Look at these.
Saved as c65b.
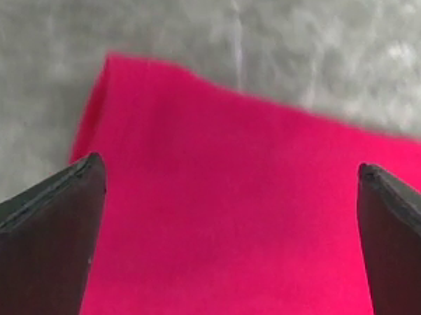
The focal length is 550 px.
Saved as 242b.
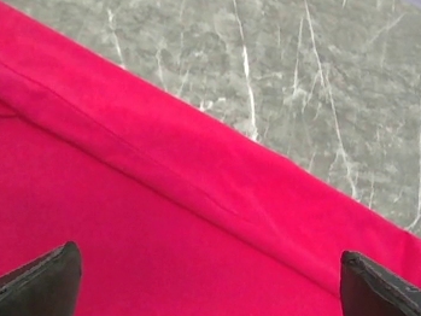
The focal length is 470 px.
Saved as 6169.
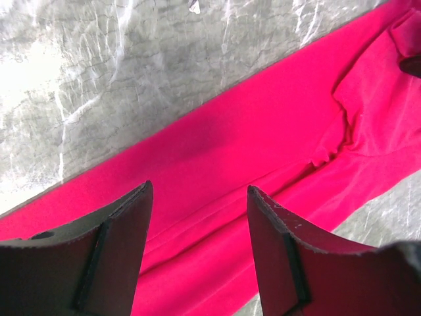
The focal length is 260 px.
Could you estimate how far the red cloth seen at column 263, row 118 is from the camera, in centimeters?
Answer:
22.8 cm
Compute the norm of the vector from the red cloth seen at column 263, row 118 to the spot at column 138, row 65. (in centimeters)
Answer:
11.3 cm
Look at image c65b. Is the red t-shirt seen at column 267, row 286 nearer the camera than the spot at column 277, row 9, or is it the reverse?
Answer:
the spot at column 277, row 9
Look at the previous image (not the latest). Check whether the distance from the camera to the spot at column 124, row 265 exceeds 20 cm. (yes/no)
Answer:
yes
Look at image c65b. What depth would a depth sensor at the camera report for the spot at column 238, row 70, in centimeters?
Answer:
21.3 cm
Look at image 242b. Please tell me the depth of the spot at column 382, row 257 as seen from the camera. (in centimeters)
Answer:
45.8 cm
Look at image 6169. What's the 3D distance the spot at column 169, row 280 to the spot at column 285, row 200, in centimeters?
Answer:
13.4 cm
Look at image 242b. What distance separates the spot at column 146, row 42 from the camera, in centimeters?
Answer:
40.0 cm
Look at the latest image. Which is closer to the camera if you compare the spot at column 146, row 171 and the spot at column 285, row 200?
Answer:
the spot at column 146, row 171
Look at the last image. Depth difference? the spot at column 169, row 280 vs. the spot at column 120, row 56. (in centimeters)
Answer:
5.6 cm
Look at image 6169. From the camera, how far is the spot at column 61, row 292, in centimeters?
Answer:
6.3 cm
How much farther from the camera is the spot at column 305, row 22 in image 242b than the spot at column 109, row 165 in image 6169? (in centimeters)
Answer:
32.9 cm
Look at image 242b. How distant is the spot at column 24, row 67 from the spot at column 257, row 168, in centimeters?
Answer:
19.6 cm
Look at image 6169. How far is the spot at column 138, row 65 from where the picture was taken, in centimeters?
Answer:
18.0 cm
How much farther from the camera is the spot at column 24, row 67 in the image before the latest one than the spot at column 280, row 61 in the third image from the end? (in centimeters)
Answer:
10.2 cm
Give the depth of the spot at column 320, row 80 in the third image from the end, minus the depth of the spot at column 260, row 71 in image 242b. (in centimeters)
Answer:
-23.3 cm
